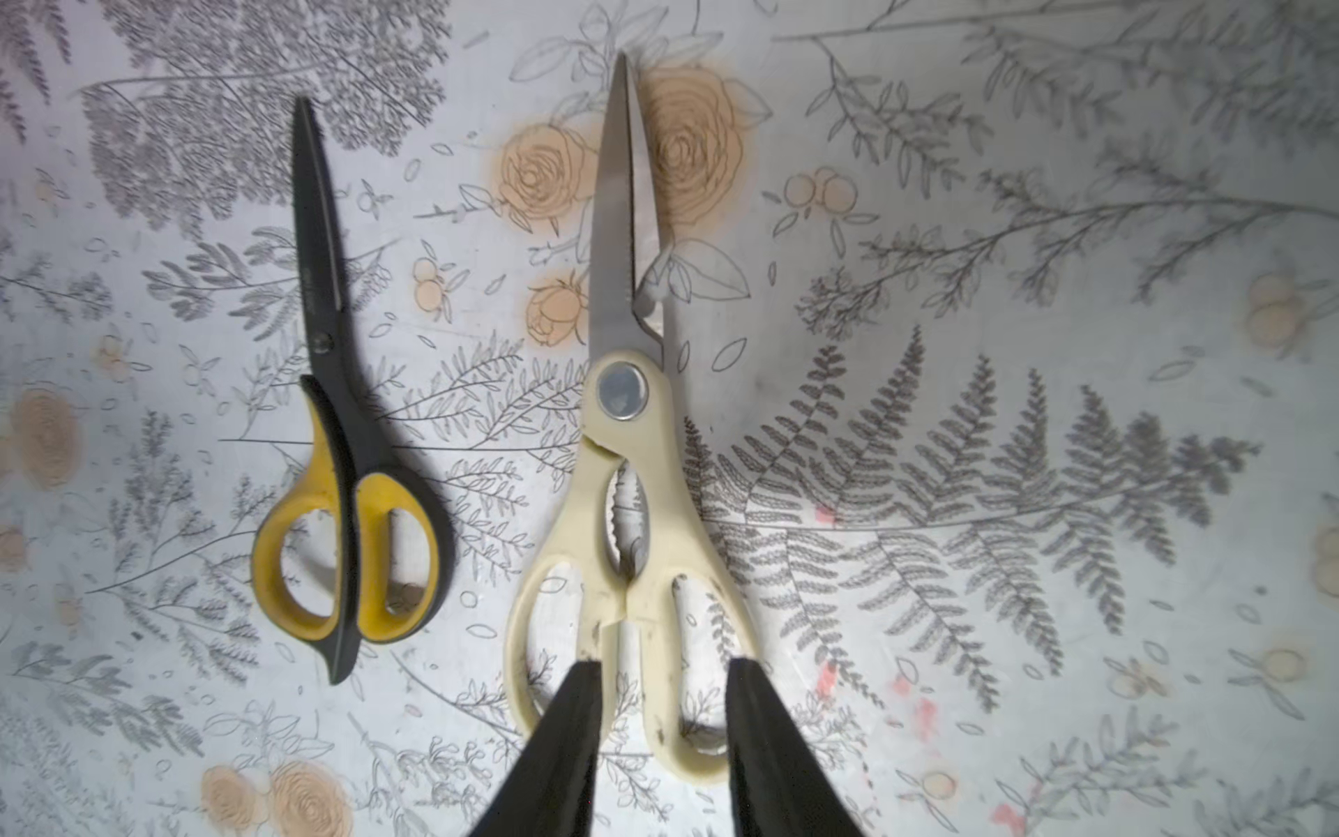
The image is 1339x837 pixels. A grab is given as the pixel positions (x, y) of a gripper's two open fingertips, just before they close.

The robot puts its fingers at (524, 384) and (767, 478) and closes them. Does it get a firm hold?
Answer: Yes

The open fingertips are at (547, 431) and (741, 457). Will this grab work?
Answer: Yes

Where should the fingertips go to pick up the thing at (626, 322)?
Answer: [[554, 411], [738, 465]]

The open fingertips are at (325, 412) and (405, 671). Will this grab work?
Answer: No

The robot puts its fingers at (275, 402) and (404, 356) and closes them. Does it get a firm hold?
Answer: Yes

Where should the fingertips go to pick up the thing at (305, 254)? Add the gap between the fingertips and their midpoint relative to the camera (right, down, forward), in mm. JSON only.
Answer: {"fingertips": [[297, 439], [430, 660]], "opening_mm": 88, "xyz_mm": [-106, 43, 166]}

